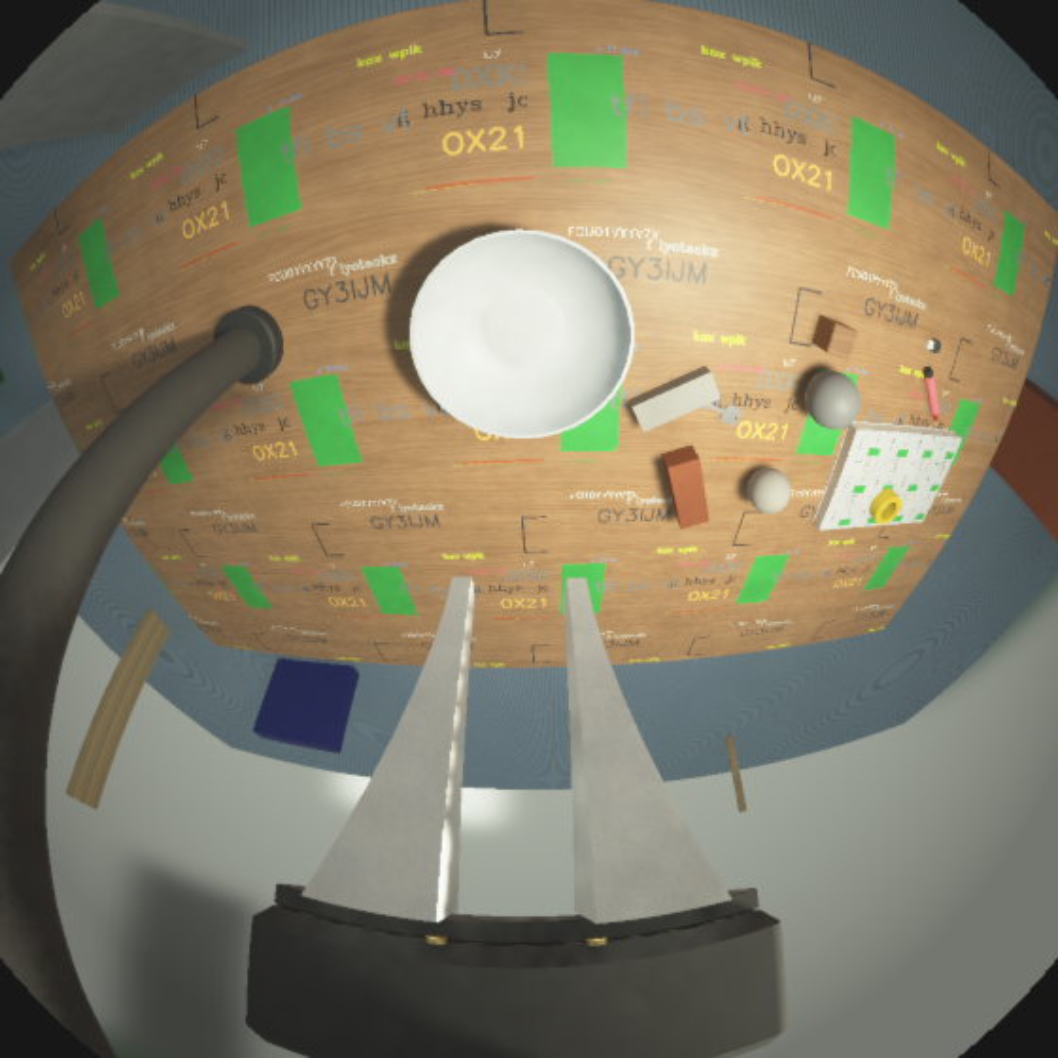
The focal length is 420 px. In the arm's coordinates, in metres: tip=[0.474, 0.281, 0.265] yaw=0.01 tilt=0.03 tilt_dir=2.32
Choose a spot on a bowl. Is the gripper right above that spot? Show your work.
Bowl: at (522, 333)
Going straight down, the gripper lands at: (530, 333)
Offset right in the picture ≈ -0.007 m
Offset up in the picture ≈ -0.001 m
Picture right, in the arm's axes = (cos(yaw), sin(yaw)) = (cos(0.01), sin(0.01)) = (1.000, 0.010)
Picture up, in the arm's axes = (-sin(yaw), cos(yaw)) = (-0.010, 1.000)
Move = offset right * picture right + offset up * picture up = -0.007 * (1.000, 0.010) + (-0.001) * (-0.010, 1.000) = (-0.007, -0.001) m
New position = tip + move = (0.474, 0.281) + (-0.007, -0.001) = (0.467, 0.280) m
Distance to move = sqrt((-0.007)^2 + (-0.001)^2) = 0.007 m
Lined up (within 0.02 m)? 0.007 < 0.02, so yes
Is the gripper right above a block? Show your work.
Block: at (675, 399)
Going straight down, the gripper lands at: (530, 333)
Offset right in the picture ≈ 0.150 m
Offset up in the picture ≈ -0.056 m
Picture right, in the arm's axes = (cos(yaw), sin(yaw)) = (cos(0.01), sin(0.01)) = (1.000, 0.010)
Picture up, in the arm's axes = (-sin(yaw), cos(yaw)) = (-0.010, 1.000)
Move = offset right * picture right + offset up * picture up = 0.150 * (1.000, 0.010) + (-0.056) * (-0.010, 1.000) = (0.151, -0.054) m
New position = tip + move = (0.474, 0.281) + (0.151, -0.054) = (0.625, 0.227) m
Distance to move = sqrt(0.151^2 + (-0.054)^2) = 0.160 m
Lined up (within 0.02 m)? 0.160 >= 0.02, so no
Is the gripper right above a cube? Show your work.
Cube: at (834, 337)
Going straight down, the gripper lands at: (530, 333)
Offset right in the picture ≈ 0.309 m
Offset up in the picture ≈ 0.048 m
Picture right, in the arm's axes = (cos(yaw), sin(yaw)) = (cos(0.01), sin(0.01)) = (1.000, 0.010)
Picture up, in the arm's axes = (-sin(yaw), cos(yaw)) = (-0.010, 1.000)
Move = offset right * picture right + offset up * picture up = 0.309 * (1.000, 0.010) + 0.048 * (-0.010, 1.000) = (0.309, 0.051) m
New position = tip + move = (0.474, 0.281) + (0.309, 0.051) = (0.783, 0.332) m
Distance to move = sqrt(0.309^2 + 0.051^2) = 0.313 m
Lined up (within 0.02 m)? 0.313 >= 0.02, so no
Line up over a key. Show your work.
Key: at (728, 412)
Going straight down, the gripper lands at: (530, 333)
Offset right in the picture ≈ 0.223 m
Offset up in the picture ≈ -0.071 m
Picture right, in the arm's axes = (cos(yaw), sin(yaw)) = (cos(0.01), sin(0.01)) = (1.000, 0.010)
Picture up, in the arm's axes = (-sin(yaw), cos(yaw)) = (-0.010, 1.000)
Move = offset right * picture right + offset up * picture up = 0.223 * (1.000, 0.010) + (-0.071) * (-0.010, 1.000) = (0.224, -0.069) m
New position = tip + move = (0.474, 0.281) + (0.224, -0.069) = (0.698, 0.212) m
Distance to move = sqrt(0.224^2 + (-0.069)^2) = 0.234 m
Lined up already (within 0.02 m)? 0.234 >= 0.02, so no
